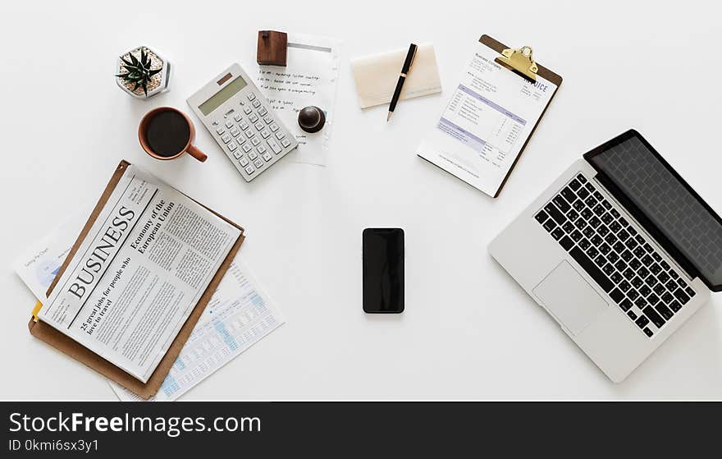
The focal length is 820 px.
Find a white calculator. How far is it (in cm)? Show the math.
Position in the image: (242, 122)
Edges: (211, 80), (272, 164)
Size in pixels = sqrt((272 - 211)^2 + (164 - 80)^2) = 104 px
Actual size: about 17.4 cm
Distance = focal length * actual size / size in pixels = 820 * 17.4 / 104 = 137.2 cm
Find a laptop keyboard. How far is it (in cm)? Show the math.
Position in the image: (614, 254)
Edges: (557, 195), (672, 315)
Size in pixels = sqrt((672 - 557)^2 + (315 - 195)^2) = 166 px
Actual size: about 27.2 cm
Distance = focal length * actual size / size in pixels = 820 * 27.2 / 166 = 134.4 cm
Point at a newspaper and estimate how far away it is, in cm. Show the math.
Position in the image: (139, 273)
Edges: (91, 349), (186, 196)
Size in pixels = sqrt((186 - 91)^2 + (349 - 196)^2) = 180 px
Actual size: about 30.3 cm
Distance = focal length * actual size / size in pixels = 820 * 30.3 / 180 = 138.0 cm
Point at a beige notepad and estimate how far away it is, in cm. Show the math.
Position in the image: (387, 75)
Edges: (356, 82), (438, 68)
Size in pixels = sqrt((438 - 356)^2 + (82 - 68)^2) = 83 px
Actual size: about 14.0 cm
Distance = focal length * actual size / size in pixels = 820 * 14.0 / 83 = 138.3 cm
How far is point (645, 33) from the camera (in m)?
1.388
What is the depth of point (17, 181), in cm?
138.4
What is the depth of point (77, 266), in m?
1.371
